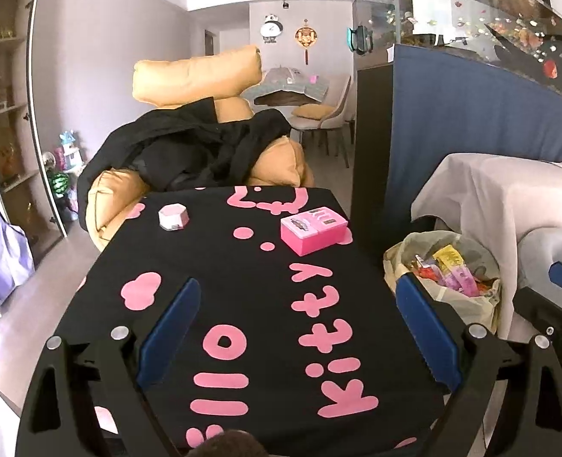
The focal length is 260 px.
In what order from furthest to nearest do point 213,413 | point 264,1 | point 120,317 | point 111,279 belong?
point 264,1 > point 111,279 > point 120,317 > point 213,413

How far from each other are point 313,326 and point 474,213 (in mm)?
422

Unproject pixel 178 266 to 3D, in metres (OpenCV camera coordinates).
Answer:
(-0.182, 0.069, 0.440)

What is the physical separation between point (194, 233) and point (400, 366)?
0.450m

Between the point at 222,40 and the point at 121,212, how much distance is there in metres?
5.591

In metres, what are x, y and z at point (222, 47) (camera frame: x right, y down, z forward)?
(-1.337, -3.883, 4.644)

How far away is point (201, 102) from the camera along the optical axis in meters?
0.994

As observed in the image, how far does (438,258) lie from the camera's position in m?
0.441

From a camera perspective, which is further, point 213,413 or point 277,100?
point 277,100

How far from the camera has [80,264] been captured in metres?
1.273

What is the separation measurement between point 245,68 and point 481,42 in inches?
38.93

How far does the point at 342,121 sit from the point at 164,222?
2.075 m

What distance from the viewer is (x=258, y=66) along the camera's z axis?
42.09 inches

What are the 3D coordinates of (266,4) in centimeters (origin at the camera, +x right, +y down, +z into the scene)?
(-30.9, -374.6, 324.3)

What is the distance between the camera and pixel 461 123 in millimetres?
531

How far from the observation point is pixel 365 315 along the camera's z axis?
351 mm

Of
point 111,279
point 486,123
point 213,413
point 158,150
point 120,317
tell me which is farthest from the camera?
point 158,150

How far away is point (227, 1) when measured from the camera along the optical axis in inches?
122.75

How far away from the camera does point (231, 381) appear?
0.262 metres

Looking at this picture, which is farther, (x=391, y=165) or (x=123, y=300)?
(x=391, y=165)

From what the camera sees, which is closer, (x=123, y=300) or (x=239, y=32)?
(x=123, y=300)

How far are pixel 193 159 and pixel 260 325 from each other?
614mm

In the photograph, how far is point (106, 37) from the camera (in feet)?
5.708
